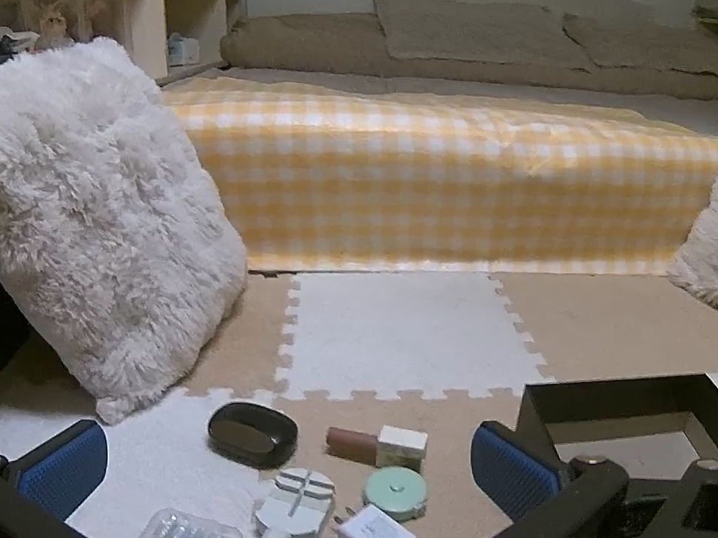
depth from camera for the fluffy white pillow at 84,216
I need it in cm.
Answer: 47.2 centimetres.
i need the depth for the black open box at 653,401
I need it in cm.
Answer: 42.3 centimetres.
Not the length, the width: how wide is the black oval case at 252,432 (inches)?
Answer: 2.2 inches.
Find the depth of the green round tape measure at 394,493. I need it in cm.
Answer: 40.3 centimetres.
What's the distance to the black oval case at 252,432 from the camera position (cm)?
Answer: 45.6 centimetres.
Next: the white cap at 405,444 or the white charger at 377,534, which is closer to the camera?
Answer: The white charger.
